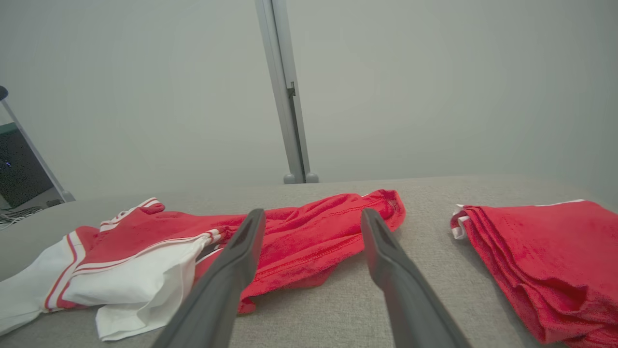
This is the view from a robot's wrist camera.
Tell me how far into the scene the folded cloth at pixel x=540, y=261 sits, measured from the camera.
16.4 cm
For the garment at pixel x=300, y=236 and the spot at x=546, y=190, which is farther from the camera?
the spot at x=546, y=190
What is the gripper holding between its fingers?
The gripper doesn't appear to be holding anything; its fingers are apart.
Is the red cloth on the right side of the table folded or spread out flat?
folded
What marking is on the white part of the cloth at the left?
It has red stripes running across the white fabric.
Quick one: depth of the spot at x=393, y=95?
58.8 cm
